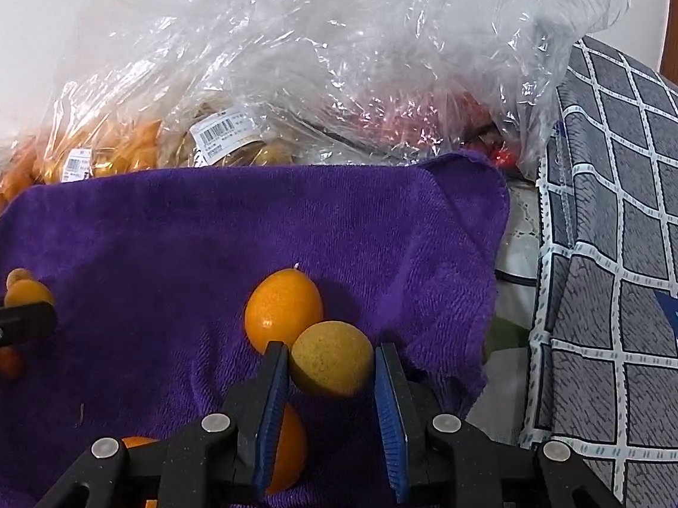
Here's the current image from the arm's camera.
Which is further into the scene, the round yellow fruit located at [332, 366] or the orange kumquat located at [281, 310]? orange kumquat
Before the grasp: does the round yellow fruit located at [332, 366] fit within a 4cm grip aperture? Write 1 for yes and 0 for no. 1
Please tell me the depth of the purple towel located at [204, 242] as seen from the camera. Measure in cm. Roughly is fine. 20
